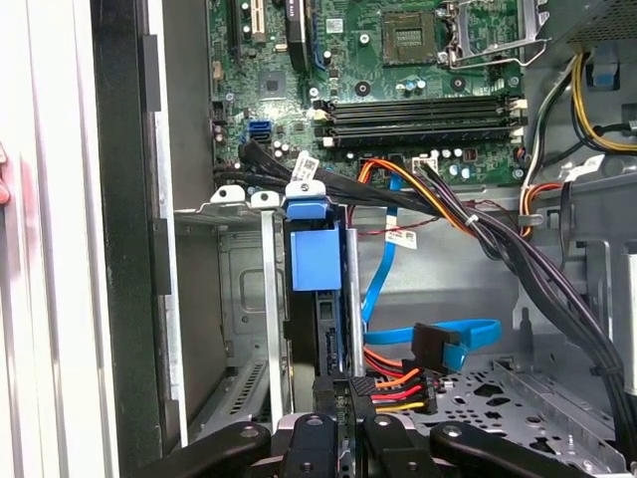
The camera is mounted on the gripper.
real distance point x=421, y=16 to the disk at x=317, y=260: 0.24 m
point x=390, y=107 depth estimate: 0.31 m
larger camera distance the disk at x=317, y=260 or point x=602, y=88: point x=602, y=88
point x=345, y=279 camera range: 0.18 m
